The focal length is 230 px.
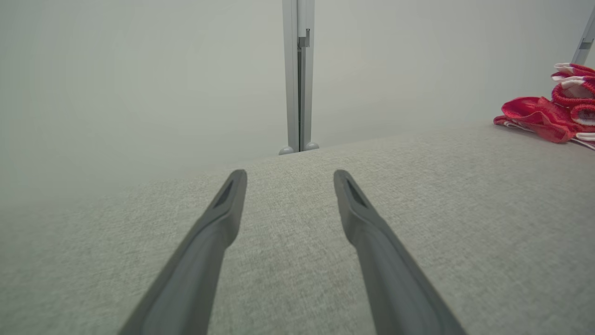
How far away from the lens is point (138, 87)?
0.44 metres

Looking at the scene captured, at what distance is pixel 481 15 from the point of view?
602mm

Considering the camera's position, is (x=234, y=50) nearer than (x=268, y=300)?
No

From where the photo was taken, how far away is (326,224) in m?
0.17

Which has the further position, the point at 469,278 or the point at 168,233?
the point at 168,233

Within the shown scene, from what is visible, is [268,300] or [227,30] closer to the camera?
[268,300]

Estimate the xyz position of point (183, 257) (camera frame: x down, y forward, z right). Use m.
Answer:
(0.026, 0.062, -0.031)

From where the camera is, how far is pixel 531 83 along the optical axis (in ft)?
2.62

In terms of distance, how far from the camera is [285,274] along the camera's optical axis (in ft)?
0.44

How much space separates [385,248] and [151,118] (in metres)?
0.53

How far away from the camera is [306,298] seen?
0.395ft

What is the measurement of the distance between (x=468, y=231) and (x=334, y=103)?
48.5cm

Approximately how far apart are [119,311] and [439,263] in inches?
7.16

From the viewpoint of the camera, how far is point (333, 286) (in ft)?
0.41

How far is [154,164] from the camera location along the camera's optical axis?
1.688ft

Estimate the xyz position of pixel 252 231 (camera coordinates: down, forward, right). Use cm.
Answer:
(5.1, 16.8, -3.2)

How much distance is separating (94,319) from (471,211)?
9.80 inches

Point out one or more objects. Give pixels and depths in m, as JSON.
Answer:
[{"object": "garment", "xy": [548, 117], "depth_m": 0.277}, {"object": "grey post", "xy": [299, 74], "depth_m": 0.550}]
